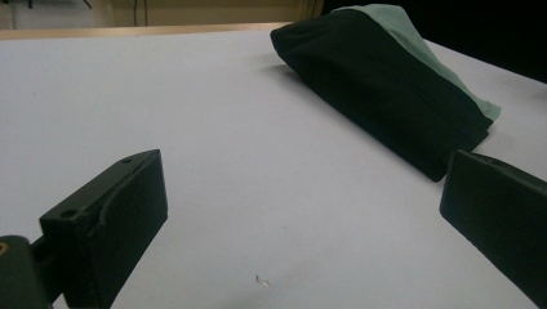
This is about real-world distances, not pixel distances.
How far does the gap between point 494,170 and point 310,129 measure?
19.0 cm

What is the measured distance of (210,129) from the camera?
0.24m

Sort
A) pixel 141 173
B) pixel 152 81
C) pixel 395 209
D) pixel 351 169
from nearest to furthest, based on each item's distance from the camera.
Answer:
1. pixel 141 173
2. pixel 395 209
3. pixel 351 169
4. pixel 152 81

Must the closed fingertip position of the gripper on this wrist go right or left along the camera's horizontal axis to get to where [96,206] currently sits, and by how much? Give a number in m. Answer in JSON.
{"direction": "left", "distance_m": 0.048}

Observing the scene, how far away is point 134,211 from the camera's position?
7.4cm

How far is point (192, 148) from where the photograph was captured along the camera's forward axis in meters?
0.21

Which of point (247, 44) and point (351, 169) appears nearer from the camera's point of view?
point (351, 169)

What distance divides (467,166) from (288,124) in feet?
0.62

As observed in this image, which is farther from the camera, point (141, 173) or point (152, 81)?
point (152, 81)

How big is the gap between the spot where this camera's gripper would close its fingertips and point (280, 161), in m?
0.10

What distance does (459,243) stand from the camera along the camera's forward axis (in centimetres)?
18.4

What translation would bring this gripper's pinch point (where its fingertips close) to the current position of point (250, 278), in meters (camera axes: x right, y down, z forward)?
(-0.021, 0.056, 0.030)

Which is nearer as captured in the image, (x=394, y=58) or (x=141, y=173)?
(x=141, y=173)

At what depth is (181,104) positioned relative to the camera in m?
0.26

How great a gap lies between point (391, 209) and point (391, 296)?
2.61 inches

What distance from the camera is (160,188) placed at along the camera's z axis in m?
0.09

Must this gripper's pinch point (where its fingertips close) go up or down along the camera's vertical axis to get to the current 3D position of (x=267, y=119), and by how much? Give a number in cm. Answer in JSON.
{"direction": "up", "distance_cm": 4.1}

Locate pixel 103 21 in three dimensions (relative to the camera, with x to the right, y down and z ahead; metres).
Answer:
(-0.880, -0.694, 1.440)

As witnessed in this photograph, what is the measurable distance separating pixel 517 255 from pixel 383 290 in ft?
0.31

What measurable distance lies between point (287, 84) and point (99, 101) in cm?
19.2

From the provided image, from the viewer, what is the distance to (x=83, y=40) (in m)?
0.33

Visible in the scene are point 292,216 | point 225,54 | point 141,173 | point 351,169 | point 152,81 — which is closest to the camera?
point 141,173

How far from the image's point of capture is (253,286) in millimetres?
140

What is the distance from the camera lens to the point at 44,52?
0.964 ft

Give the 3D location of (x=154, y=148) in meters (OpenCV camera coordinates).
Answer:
(-0.089, -0.004, 0.207)

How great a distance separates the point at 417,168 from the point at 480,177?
17.4 centimetres

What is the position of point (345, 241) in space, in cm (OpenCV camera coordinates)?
(4.4, 5.3, 17.1)
